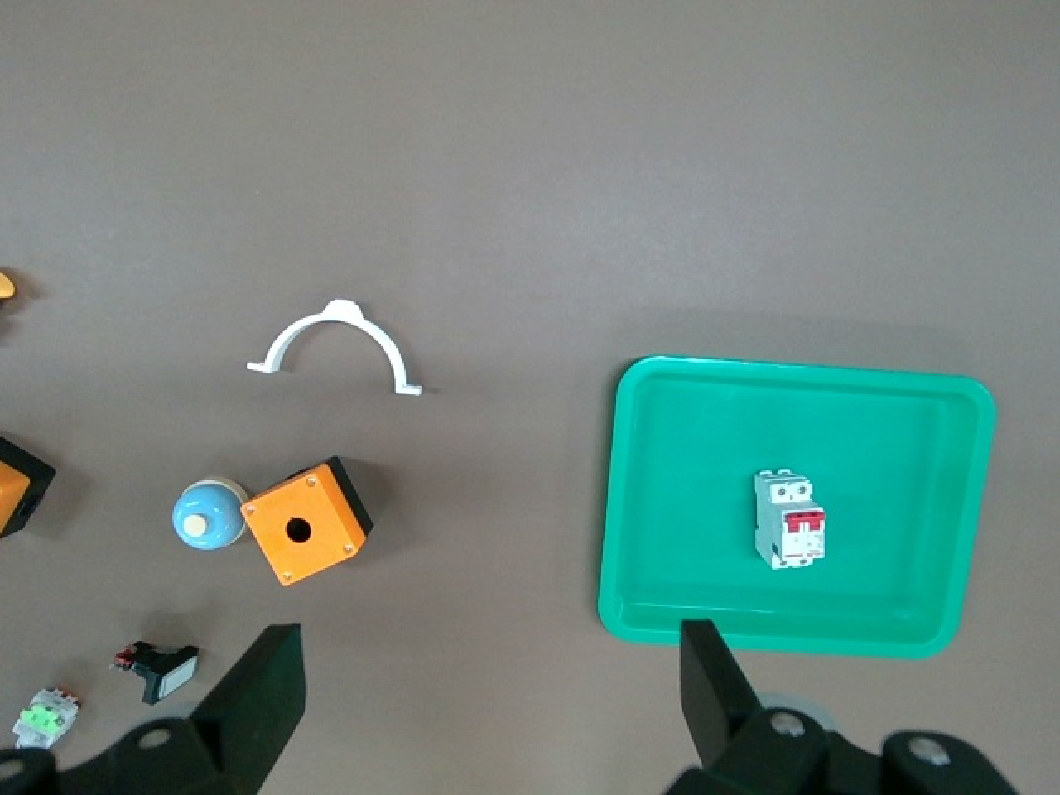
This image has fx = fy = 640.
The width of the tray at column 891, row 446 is 0.327 metres.
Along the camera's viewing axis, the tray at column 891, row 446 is 0.582 metres out.
